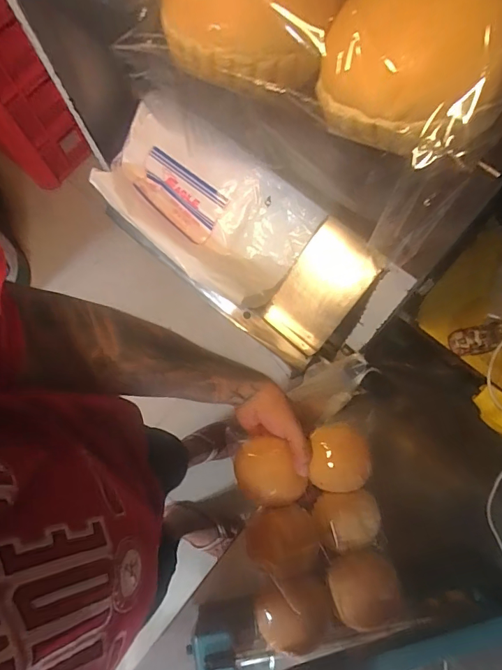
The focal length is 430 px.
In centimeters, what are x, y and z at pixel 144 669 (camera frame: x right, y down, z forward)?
(-15.3, 47.7, 57.1)

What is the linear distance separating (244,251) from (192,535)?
92.5 cm

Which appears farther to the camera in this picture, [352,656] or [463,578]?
[463,578]

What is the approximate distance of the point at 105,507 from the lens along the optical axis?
14.69 inches

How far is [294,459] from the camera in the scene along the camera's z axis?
0.51m

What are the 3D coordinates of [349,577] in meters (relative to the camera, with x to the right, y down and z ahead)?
(0.124, 0.306, 0.512)

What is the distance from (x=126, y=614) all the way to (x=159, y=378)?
0.713 feet

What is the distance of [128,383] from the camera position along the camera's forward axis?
1.414ft

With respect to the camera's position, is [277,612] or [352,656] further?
[277,612]

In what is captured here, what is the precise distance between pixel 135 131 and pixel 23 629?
677 millimetres

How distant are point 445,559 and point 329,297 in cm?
41.9

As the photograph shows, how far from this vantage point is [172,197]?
2.342ft

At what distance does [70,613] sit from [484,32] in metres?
0.39

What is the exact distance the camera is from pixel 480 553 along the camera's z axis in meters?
0.58

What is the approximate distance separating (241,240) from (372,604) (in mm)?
535

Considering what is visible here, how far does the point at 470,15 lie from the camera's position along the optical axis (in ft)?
0.58

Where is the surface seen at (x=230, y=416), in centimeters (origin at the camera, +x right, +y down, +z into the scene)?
(-6.5, 26.5, 135.5)

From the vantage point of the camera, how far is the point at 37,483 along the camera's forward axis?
32.9cm

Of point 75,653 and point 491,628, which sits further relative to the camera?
point 491,628

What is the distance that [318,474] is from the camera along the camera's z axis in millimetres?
517

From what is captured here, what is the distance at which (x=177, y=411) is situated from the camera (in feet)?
4.38

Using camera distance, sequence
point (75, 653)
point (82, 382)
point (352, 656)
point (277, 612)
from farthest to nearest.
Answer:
point (277, 612) > point (352, 656) > point (82, 382) > point (75, 653)

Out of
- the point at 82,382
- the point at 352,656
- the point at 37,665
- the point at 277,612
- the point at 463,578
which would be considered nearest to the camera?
the point at 37,665
